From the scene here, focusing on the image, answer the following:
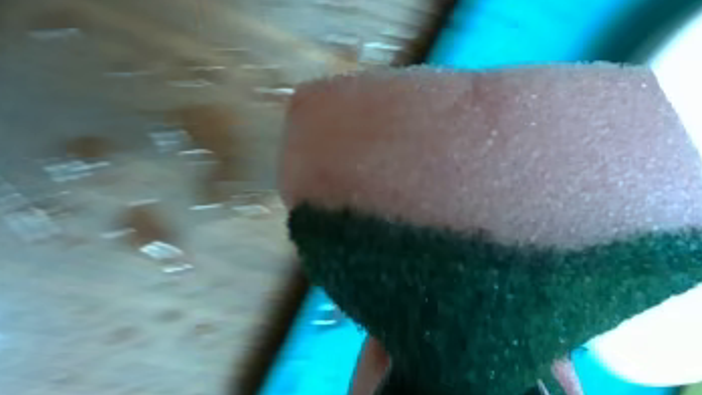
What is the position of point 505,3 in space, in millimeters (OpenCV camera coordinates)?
(51, -65, 210)

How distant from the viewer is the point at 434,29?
0.697 feet

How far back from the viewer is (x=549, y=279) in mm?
68

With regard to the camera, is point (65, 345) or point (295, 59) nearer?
point (295, 59)

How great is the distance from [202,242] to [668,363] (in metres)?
0.23

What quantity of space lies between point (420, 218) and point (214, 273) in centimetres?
16.6

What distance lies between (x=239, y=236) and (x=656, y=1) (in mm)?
174

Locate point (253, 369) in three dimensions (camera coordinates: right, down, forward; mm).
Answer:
(-34, 62, 251)

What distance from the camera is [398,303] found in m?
0.07

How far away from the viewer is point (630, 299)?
0.07 metres

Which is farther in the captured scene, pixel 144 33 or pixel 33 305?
pixel 33 305

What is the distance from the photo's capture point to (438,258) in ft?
0.23

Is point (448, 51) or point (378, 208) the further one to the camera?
point (448, 51)

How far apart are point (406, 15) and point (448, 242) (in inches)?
5.96

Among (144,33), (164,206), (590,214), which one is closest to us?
(590,214)

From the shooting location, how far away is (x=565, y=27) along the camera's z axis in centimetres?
22.1

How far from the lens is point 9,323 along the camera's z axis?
216 millimetres

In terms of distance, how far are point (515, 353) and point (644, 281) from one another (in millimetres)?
17

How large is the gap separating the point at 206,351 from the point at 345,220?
0.590 ft

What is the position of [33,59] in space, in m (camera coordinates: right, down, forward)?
(-0.082, -0.037, 0.184)

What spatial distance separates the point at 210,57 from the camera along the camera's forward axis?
197 millimetres

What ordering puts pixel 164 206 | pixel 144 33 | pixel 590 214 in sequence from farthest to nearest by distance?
pixel 164 206 > pixel 144 33 > pixel 590 214

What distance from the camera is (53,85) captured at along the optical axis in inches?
7.43
